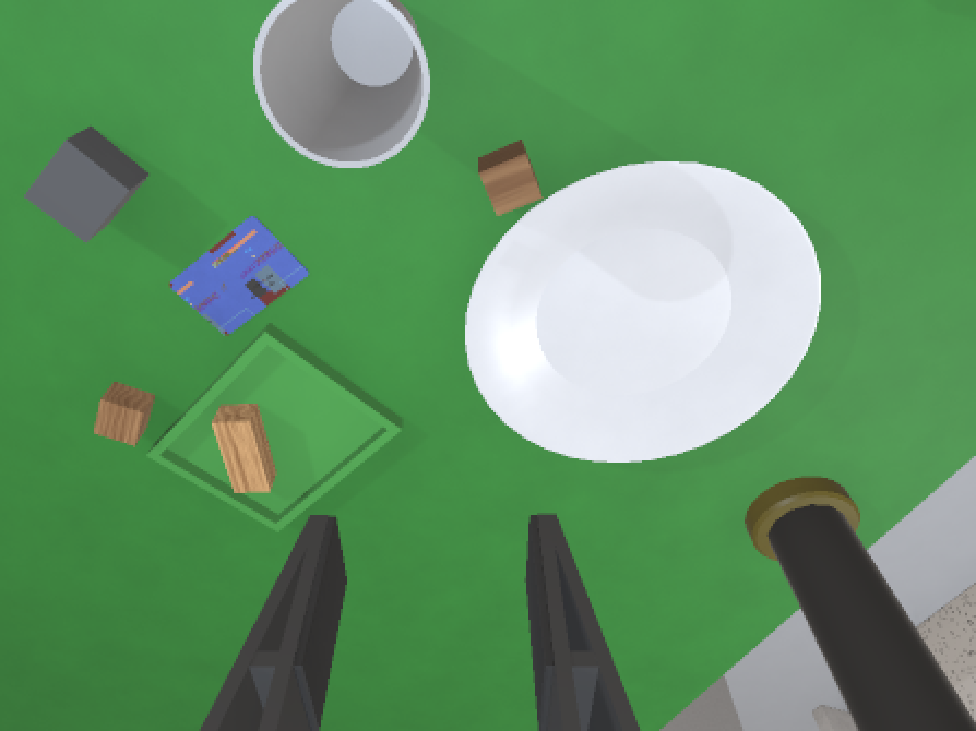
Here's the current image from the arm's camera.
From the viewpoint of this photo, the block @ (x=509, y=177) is 15.0 inches away.
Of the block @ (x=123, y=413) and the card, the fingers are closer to the card.
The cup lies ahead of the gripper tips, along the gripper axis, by 12.3 inches.
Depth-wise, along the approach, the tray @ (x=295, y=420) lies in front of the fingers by 12.6 inches.
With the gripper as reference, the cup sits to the left.
